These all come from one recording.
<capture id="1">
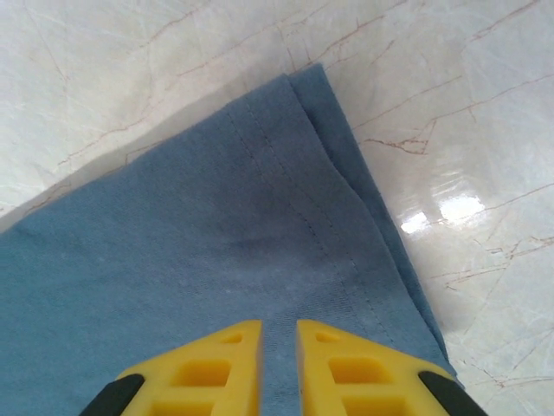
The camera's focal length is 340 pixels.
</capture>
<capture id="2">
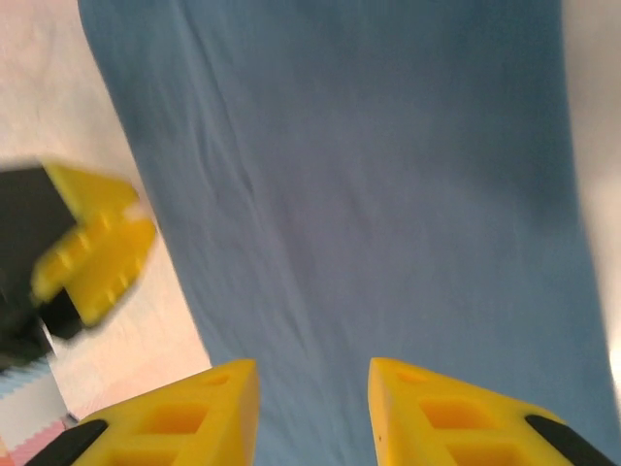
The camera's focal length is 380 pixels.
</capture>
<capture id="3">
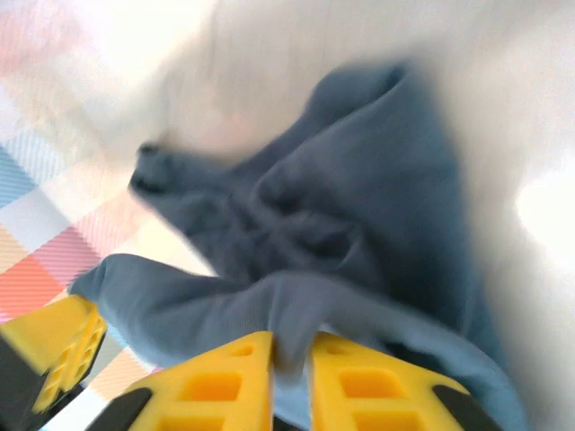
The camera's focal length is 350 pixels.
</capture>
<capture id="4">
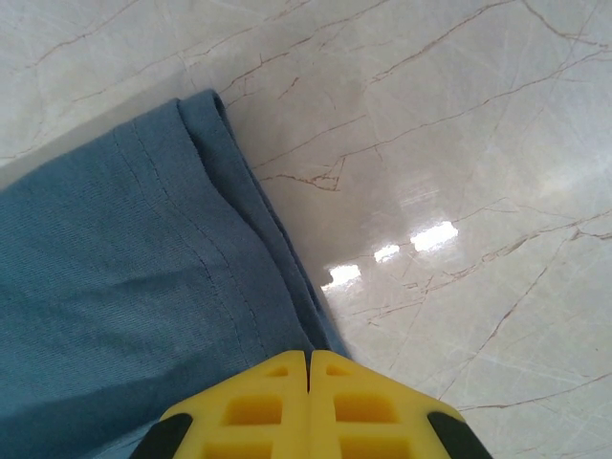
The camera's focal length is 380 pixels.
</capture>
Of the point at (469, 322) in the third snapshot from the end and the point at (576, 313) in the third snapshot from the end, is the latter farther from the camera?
No.
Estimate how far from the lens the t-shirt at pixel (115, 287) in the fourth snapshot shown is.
0.116m.
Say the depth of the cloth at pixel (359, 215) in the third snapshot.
0.132m.
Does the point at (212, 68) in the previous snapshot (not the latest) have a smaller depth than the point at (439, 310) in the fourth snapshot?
No.
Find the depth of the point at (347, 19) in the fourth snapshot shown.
0.092m.
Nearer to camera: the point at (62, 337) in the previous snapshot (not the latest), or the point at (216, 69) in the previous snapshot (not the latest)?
The point at (216, 69) in the previous snapshot (not the latest).
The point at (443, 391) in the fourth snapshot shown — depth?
0.139m.
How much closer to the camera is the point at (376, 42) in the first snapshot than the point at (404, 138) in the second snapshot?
0.049m.
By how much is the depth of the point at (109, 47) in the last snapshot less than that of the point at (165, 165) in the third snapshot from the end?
0.132m.
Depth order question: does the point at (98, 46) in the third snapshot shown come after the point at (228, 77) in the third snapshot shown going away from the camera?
Yes.
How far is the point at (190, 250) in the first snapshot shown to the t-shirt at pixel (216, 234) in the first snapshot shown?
0.012m.
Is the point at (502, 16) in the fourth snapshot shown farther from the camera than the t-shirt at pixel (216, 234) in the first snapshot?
No.
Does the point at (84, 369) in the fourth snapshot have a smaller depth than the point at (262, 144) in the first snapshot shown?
No.
